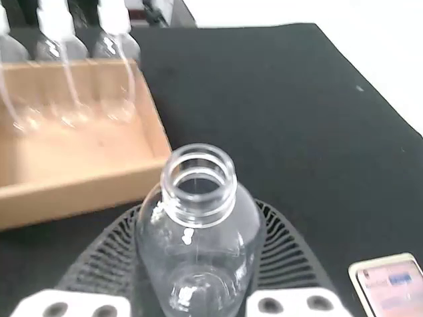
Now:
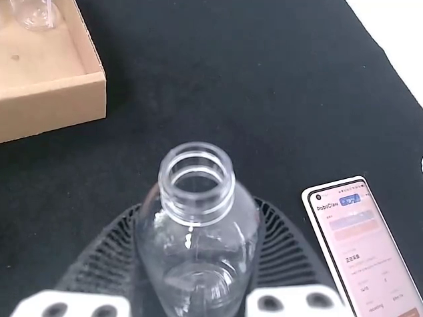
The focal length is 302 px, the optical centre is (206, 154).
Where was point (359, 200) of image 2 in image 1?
[410, 281]
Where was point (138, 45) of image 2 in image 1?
[196, 133]
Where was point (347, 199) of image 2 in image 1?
[398, 279]
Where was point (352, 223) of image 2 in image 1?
[404, 303]
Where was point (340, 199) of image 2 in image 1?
[390, 278]
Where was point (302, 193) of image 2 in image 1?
[349, 269]
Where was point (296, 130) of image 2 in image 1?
[339, 207]
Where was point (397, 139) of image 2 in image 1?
out of view
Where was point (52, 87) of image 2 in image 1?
[132, 168]
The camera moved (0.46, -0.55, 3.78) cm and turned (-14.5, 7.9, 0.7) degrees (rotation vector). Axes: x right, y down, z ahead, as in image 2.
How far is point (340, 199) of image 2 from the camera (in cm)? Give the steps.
Same point in image 1: (390, 278)
Lens distortion: small
Without the rotation = (390, 278) rotated by (14.5, -7.9, -0.7) degrees = (328, 189)
Parallax in x = 328 - 340 = -12 px
Pixels from centre = 328 - 206 = 122 px
Depth = (focal length × move right - pixels from centre × move ahead) / parallax = (302 × 0.46 - 122 × 3.78) / (-12) = (138.92 - 461.16) / (-12) = -322.24 / (-12) = 26.9 cm
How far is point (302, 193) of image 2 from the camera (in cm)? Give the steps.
Same point in image 1: (349, 269)
Lens distortion: small
Without the rotation = (349, 269) rotated by (14.5, -7.9, -0.7) degrees = (295, 183)
Parallax in y = 183 - 193 = -10 px
Pixels from centre = 183 - 154 = 29 px
Depth = (focal length × move down - pixels from centre × move ahead) / parallax = (302 × (-0.55) - 29 × 3.78) / (-10) = (-166.1 - 109.62) / (-10) = -275.72 / (-10) = 27.6 cm
